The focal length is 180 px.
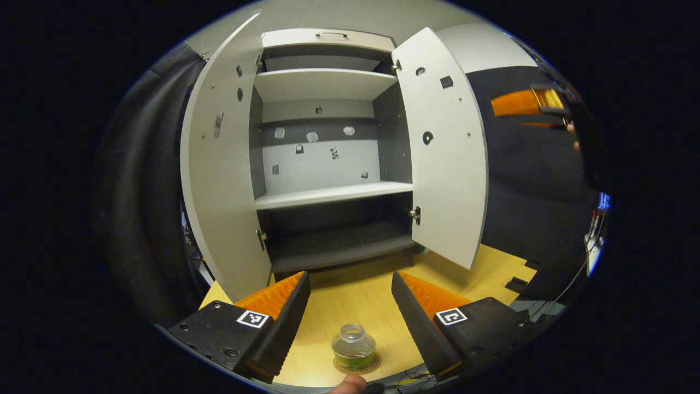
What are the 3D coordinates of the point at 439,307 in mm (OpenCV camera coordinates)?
(58, 77, 80)

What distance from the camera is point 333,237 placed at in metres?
0.585

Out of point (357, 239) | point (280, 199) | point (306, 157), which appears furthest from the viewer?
point (306, 157)

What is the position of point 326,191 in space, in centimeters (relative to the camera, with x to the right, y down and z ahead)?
(-6.5, -2.7, 50.1)

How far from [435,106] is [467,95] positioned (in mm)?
105

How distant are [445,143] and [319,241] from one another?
0.495m

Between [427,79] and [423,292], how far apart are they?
0.513 m

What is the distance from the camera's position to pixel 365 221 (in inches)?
27.70

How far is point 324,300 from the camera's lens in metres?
0.422

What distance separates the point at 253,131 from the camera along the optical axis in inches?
17.59

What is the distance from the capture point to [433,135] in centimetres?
37.3

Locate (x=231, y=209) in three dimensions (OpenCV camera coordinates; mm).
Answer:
(-198, 18, 245)

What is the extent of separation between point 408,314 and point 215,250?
0.229 m

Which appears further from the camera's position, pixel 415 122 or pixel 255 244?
pixel 415 122

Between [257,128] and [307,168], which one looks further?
[307,168]

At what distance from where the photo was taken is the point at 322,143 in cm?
65.3

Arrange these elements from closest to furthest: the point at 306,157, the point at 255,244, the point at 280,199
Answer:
the point at 255,244 < the point at 280,199 < the point at 306,157

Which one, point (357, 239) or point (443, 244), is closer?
point (443, 244)

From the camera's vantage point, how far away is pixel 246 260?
265 mm

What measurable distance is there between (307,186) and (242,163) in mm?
357

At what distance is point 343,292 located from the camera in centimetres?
45.5

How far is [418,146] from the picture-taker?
44.2cm

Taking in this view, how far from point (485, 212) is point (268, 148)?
718 mm
